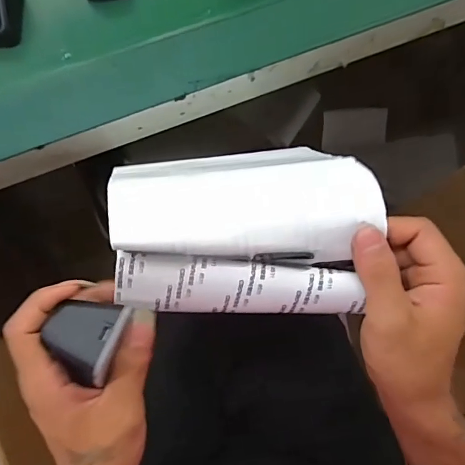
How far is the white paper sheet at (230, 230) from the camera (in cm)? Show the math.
Edges: (109, 230), (386, 230)
Physical size ~ 17.2 cm
Size in the image = 386 - 109 = 277 px
Focal length ~ 440 px
Depth = focal length * physical size / size in the image = 440 * 17.2 / 277 = 27.3 cm
